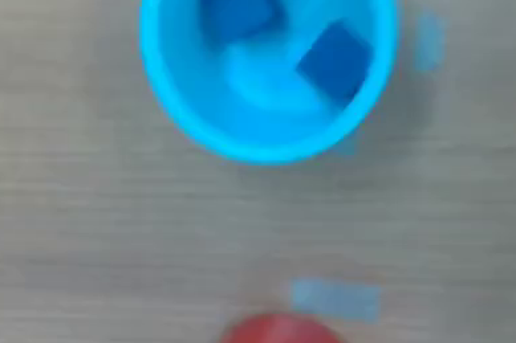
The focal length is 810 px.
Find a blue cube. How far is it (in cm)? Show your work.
Location: (337, 61)
Edges: (319, 88), (358, 37)
Span in the image = √((358 − 319)² + (88 − 37)²) = 64 px
Actual span ≈ 2.8 cm
Distance from the camera = focal length × actual span ÷ span in the image = 810 × 2.8 ÷ 64 = 35.4 cm
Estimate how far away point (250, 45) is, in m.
0.38
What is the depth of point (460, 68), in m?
0.36
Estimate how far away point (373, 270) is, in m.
0.40
